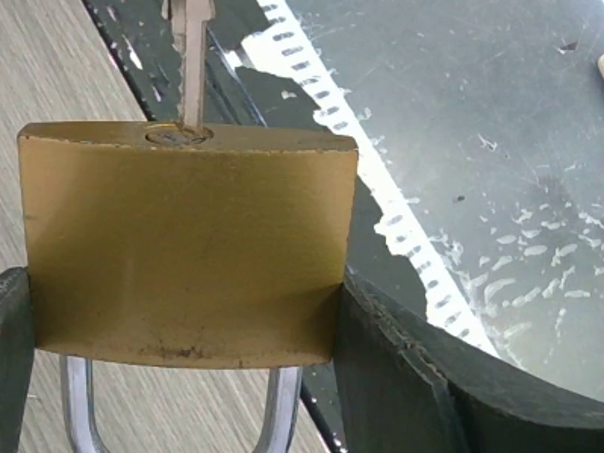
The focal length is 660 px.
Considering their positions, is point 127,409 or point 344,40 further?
point 344,40

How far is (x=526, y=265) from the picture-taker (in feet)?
1.477

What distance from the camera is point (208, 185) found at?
12.2 centimetres

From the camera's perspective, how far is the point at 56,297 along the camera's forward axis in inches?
5.13

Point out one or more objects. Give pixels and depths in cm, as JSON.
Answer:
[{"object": "key", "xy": [189, 41], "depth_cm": 11.6}, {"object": "padlock", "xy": [186, 223], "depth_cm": 12.5}]

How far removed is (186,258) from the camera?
5.02 inches

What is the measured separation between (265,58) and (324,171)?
28.3cm

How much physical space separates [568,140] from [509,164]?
0.074 meters

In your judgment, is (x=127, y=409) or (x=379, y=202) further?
(x=379, y=202)

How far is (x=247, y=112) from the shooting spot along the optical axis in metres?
0.374

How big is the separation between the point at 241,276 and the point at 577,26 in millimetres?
540

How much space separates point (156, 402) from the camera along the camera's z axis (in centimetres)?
29.4

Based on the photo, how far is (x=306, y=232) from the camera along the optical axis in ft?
0.429

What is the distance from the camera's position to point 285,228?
12.9 cm

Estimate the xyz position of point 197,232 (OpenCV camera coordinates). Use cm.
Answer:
(-2.1, 0.1, 12.6)

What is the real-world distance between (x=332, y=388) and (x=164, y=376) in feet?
0.303

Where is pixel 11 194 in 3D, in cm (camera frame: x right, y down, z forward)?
(-13.5, -1.5, 28.7)
